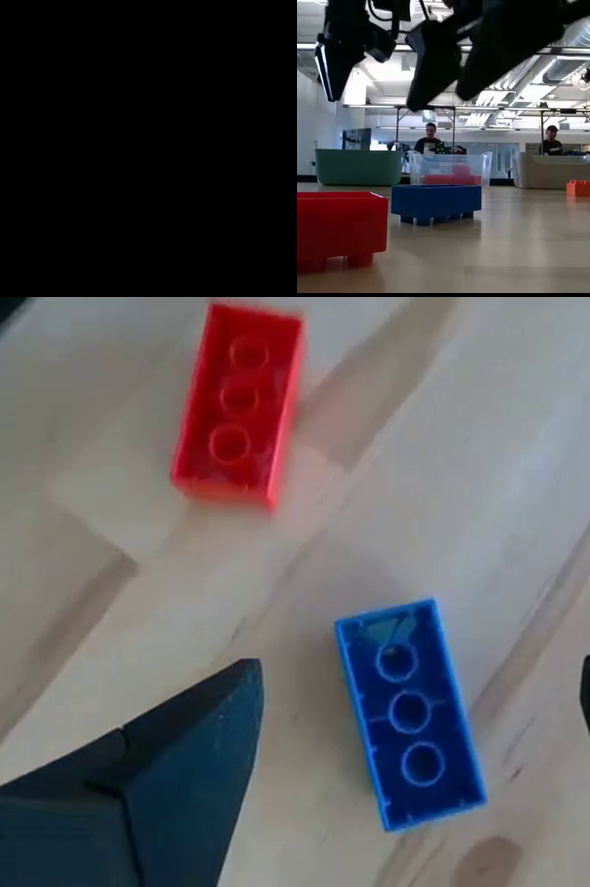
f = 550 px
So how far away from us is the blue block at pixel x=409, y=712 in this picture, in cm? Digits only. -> 17
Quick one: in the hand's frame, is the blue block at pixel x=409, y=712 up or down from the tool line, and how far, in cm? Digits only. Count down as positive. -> 4
